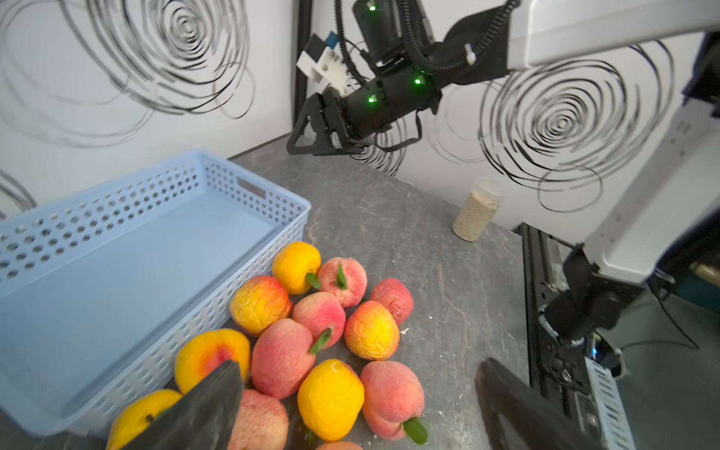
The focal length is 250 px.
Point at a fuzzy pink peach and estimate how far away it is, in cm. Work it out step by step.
Position in the image: (318, 311)
Endpoints: (305, 297), (340, 337)
Apparent size = sqrt((340 - 305)^2 + (337 - 297)^2) = 53 px
Actual size: about 6.5 cm
Depth = focal length * actual size / apparent size = 250 * 6.5 / 53 = 30.7 cm
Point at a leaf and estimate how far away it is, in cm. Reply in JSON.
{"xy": [323, 339], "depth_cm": 30.0}
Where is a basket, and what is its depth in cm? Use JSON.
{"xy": [126, 264], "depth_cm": 36.4}
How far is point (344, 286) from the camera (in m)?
0.350
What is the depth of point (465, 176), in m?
0.698
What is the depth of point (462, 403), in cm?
33.0
